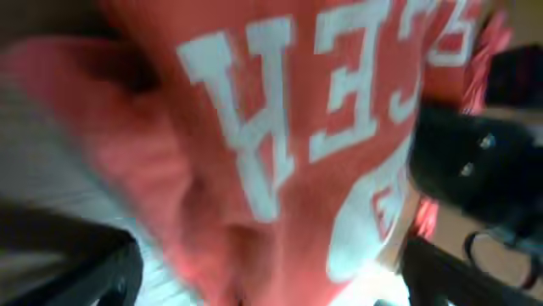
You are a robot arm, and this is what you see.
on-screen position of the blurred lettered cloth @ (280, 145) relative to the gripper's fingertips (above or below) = above
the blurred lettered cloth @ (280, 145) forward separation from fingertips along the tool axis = 0.9 centimeters
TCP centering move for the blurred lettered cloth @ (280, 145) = right by 0.3 centimeters, up by 3.6 centimeters
